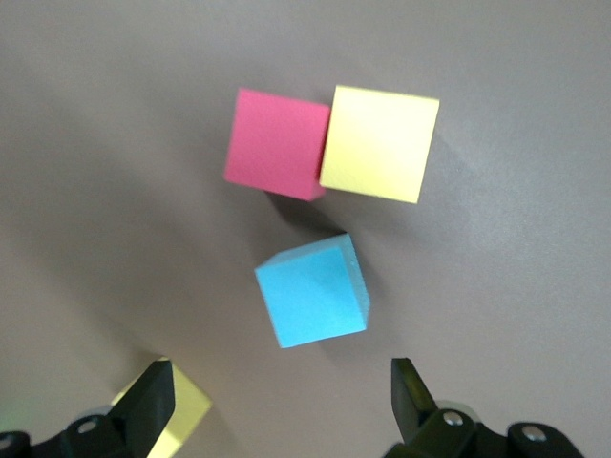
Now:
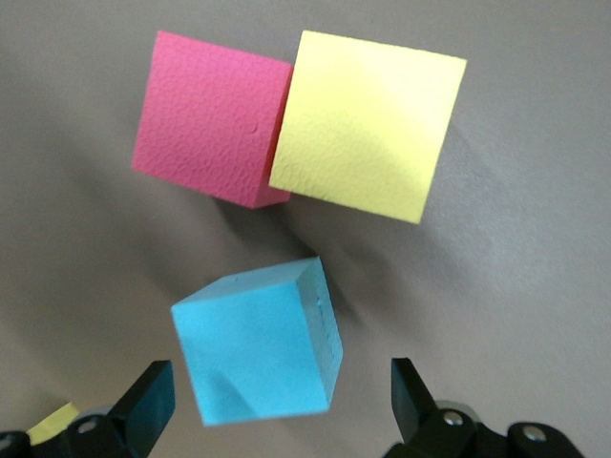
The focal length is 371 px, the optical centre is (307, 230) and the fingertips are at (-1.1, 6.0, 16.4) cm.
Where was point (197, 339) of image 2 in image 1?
[276, 288]
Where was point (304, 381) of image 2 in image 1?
[348, 312]
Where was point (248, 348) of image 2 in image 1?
[311, 293]
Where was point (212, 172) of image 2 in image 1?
[279, 178]
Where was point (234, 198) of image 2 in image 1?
[295, 195]
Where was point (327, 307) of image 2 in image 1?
[357, 267]
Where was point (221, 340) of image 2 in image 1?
[292, 289]
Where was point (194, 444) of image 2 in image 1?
[268, 370]
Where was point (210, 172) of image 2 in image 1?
[278, 178]
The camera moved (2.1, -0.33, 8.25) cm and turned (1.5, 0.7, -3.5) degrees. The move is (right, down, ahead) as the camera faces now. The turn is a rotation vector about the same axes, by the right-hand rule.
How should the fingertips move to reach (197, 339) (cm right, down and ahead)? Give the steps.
Same point in image 1: (276, 288)
Lens distortion: small
Corrected for the turn = (276, 288) rotated by (-1.5, -0.7, 3.5) degrees = (267, 296)
Disparity in x = 267 − 197 = 70 px
Pixels from centre = 267 − 307 = -40 px
Depth = (focal length × move right − pixels from centre × move ahead) / disparity = (371 × 2.1 − (-40) × 8.25) / 70 = (779.1 − (-330)) / 70 = 1109.1 / 70 = 15.8 cm
Right of the camera = (x − centre x) × depth / focal length = (197 − 307) × 15.8 / 371 = -4.7 cm
Down from the camera = (y − centre y) × depth / focal length = (339 − 230) × 15.8 / 371 = 4.6 cm
Offset = (right, down, depth) − fingertips = (-4.7, 4.6, 15.8) − (-1.1, 6.0, 16.4) = (-3.6, -1.4, -0.6) cm
Is that point where the fingertips would close? maybe
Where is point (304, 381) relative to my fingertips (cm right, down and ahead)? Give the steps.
Same point in image 1: (348, 312)
Lens distortion: small
Corrected for the turn = (348, 312) rotated by (-1.5, -0.7, 3.5) degrees = (338, 324)
Disparity in y = 324 − 381 = -57 px
Pixels from centre = 324 − 230 = 94 px
Depth = (focal length × move down − pixels from centre × move ahead) / disparity = (371 × (-0.33) − 94 × 8.25) / (-57) = (-122.43 − 775.5) / (-57) = -897.93 / (-57) = 15.8 cm
Right of the camera = (x − centre x) × depth / focal length = (304 − 307) × 15.8 / 371 = -0.1 cm
Down from the camera = (y − centre y) × depth / focal length = (381 − 230) × 15.8 / 371 = 6.4 cm
Offset = (right, down, depth) − fingertips = (-0.1, 6.4, 15.8) − (-1.1, 6.0, 16.4) = (1.0, 0.4, -0.6) cm
Is that point where the fingertips would close? yes
